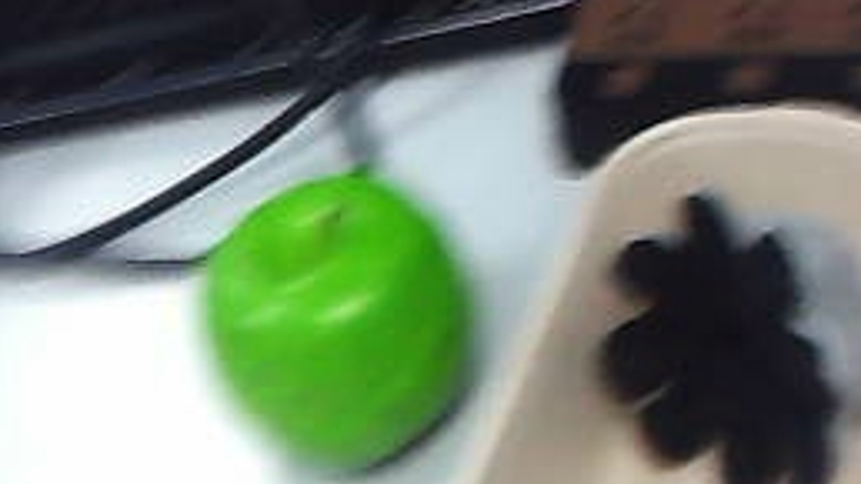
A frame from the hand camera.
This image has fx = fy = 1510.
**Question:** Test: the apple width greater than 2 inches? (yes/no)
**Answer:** yes

